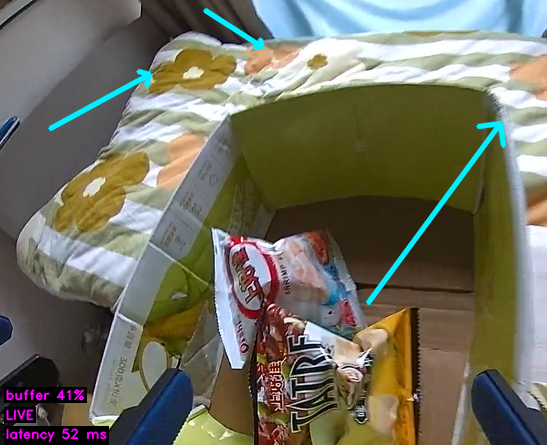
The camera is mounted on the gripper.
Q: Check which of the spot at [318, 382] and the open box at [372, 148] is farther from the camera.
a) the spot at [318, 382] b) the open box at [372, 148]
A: b
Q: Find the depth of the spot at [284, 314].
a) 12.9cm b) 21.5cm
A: b
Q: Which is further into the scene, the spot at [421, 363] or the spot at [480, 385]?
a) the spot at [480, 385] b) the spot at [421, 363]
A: b
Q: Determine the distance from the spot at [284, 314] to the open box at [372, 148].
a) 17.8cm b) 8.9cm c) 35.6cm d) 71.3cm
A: a
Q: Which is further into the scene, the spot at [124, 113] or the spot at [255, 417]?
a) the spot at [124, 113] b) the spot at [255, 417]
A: a
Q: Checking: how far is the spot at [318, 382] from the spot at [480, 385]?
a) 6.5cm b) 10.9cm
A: b
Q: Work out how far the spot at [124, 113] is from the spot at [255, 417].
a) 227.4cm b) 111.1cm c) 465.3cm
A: b
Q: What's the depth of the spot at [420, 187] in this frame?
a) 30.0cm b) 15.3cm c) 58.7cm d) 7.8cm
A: a
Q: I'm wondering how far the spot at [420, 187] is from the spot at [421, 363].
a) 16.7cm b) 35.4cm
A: a
